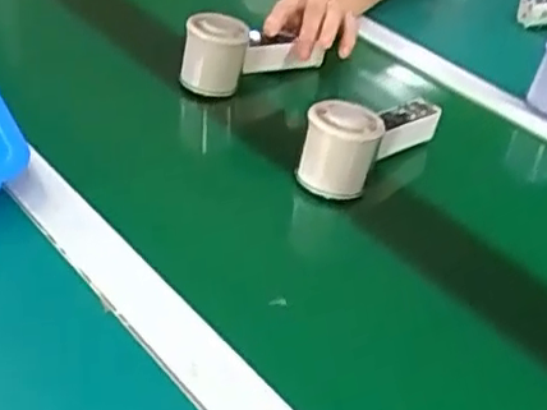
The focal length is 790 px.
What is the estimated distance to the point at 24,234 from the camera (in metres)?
0.527

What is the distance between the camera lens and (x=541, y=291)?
0.526 meters

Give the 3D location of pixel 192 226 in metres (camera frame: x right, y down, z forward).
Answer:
(-0.160, 0.043, 1.550)

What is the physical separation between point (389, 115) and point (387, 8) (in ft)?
1.134

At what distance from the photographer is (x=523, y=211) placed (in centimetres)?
79.7

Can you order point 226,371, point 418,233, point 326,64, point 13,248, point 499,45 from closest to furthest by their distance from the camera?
point 226,371 → point 13,248 → point 418,233 → point 326,64 → point 499,45

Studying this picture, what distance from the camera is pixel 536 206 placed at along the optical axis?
2.577 feet

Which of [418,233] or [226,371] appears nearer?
[226,371]

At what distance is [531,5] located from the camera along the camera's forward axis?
0.941 m

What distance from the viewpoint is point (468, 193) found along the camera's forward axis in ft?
2.777

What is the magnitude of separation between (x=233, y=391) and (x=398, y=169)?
30.1cm

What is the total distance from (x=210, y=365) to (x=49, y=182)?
0.212 metres

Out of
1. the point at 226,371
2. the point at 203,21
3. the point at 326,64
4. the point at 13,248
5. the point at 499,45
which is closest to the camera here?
the point at 226,371

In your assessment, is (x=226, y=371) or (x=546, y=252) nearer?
(x=226, y=371)

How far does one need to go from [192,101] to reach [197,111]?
0.015 meters

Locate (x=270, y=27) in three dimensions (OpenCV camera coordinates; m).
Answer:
(-0.004, -0.170, 0.765)

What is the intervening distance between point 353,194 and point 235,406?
0.229 meters

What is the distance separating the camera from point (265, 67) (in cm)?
76.2

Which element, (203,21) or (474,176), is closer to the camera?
(203,21)

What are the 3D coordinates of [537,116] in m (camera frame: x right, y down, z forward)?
(0.251, -0.084, 0.783)

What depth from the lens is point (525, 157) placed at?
0.806m

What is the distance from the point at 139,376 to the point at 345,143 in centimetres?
25.3

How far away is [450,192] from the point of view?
858mm
